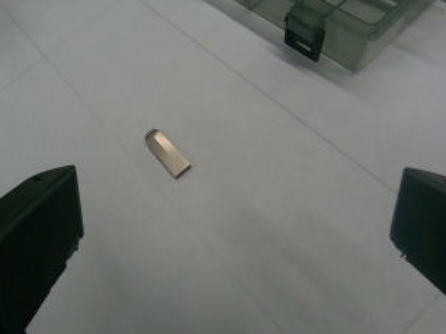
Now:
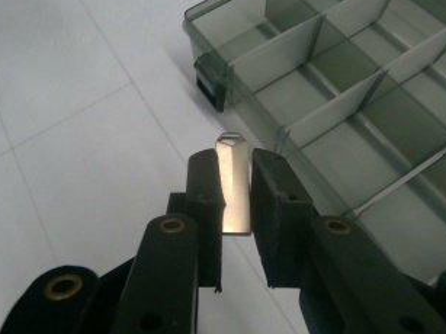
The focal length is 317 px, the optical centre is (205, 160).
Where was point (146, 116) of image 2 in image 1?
[143, 10]
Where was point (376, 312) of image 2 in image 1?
on the gripper
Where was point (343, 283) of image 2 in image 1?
on the gripper
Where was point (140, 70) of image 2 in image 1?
out of view
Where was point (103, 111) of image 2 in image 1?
[110, 15]
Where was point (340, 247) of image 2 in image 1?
on the gripper
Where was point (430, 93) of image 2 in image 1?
out of view
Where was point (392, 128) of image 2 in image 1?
out of view
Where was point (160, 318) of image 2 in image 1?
on the gripper
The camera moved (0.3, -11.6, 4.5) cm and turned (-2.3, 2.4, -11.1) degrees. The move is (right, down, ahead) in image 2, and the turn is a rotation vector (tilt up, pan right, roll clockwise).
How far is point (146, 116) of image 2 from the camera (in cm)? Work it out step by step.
Match in image 1: (143, 10)
Lens distortion: small
Without the rotation = (143, 10) rotated by (2.3, -2.4, 11.1) degrees = (160, -18)
Disparity in y = -18 − 116 = -134 px
Pixels from centre = -18 − 160 = -178 px
Depth = (focal length × move down − pixels from centre × move ahead) ÷ disparity = (317 × (-11.6) − (-178) × 4.5) ÷ (-134) = (-3677.2 − (-801)) ÷ (-134) = -2876.2 ÷ (-134) = 21.5 cm
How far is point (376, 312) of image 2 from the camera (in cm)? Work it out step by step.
Match in image 1: it moves with the camera, so can't triangulate
Depth by eye ≈ 4.7 cm
